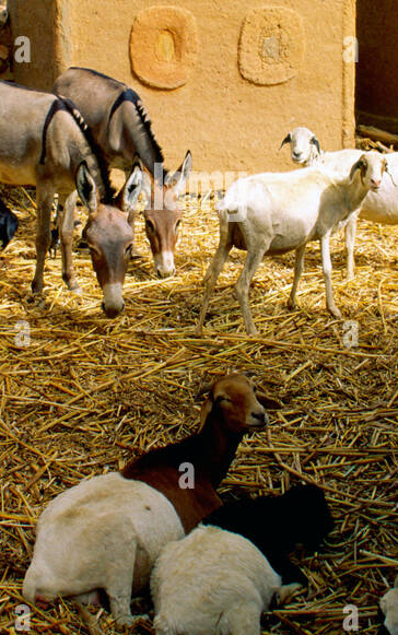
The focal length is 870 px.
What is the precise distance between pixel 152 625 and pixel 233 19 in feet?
25.8

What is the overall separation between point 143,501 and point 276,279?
13.4ft

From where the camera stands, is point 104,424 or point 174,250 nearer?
point 104,424

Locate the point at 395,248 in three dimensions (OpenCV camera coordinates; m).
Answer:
(1.87, -0.67, 8.31)

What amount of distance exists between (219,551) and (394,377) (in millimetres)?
2292

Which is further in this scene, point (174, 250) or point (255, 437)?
point (174, 250)

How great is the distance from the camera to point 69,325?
19.8 feet

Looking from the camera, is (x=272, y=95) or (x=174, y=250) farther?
(x=272, y=95)

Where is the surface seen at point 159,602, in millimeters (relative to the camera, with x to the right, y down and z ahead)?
(-137, 969, 3085)

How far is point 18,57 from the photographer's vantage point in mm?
10640

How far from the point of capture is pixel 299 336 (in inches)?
227

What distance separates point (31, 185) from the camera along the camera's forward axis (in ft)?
22.3

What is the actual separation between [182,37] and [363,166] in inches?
172

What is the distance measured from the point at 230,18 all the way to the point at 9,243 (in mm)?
3718

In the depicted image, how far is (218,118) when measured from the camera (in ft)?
32.5

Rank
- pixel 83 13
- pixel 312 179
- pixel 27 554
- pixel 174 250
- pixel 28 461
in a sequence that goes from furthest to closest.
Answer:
pixel 83 13 > pixel 174 250 > pixel 312 179 > pixel 28 461 > pixel 27 554

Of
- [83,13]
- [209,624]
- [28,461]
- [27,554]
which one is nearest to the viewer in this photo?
[209,624]

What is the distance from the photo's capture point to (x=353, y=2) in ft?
32.3

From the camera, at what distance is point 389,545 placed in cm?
366

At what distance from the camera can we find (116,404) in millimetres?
4775

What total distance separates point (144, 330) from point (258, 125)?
193 inches

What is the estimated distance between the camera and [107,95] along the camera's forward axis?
7.94 m

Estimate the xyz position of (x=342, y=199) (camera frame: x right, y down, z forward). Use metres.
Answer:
(1.01, -0.84, 6.12)
